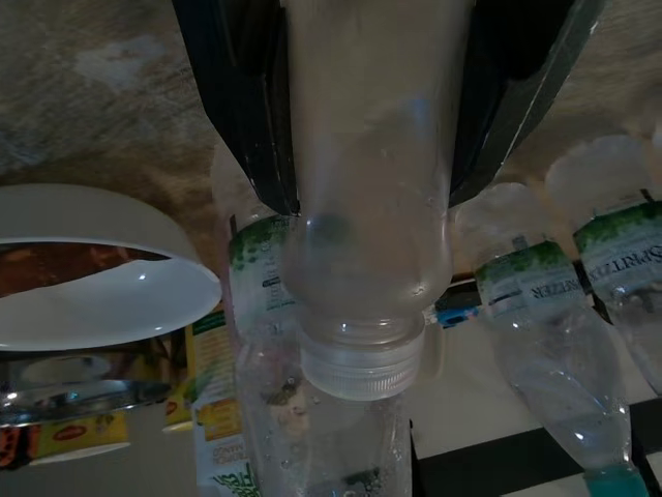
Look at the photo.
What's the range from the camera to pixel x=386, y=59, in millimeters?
It's about 71 millimeters away.
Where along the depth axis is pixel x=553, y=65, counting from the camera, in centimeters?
Pixel x=553, y=65 sits about 6.2 centimeters away.
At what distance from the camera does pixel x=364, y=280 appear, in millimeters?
About 84 millimeters from the camera.
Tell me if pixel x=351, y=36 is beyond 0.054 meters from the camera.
Yes
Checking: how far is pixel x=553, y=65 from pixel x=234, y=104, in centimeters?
About 4.9 centimeters.
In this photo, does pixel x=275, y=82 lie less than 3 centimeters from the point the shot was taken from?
No
